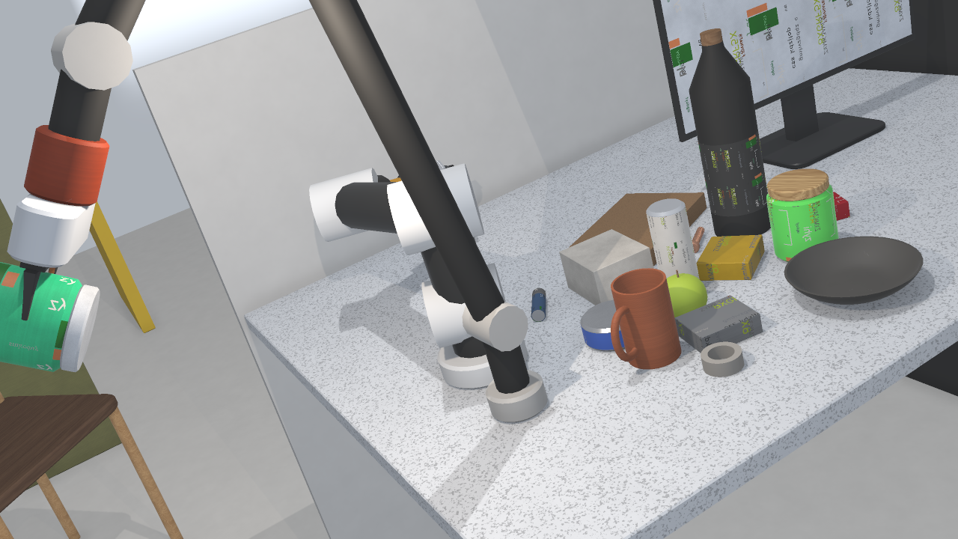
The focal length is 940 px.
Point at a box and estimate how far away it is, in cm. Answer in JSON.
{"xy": [730, 257], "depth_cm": 132.9}
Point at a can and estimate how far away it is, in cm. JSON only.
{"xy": [671, 237], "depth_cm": 127.6}
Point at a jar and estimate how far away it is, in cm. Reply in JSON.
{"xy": [47, 321], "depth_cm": 82.0}
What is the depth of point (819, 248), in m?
1.282
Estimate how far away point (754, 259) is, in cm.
132.9
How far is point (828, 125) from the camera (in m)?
1.740
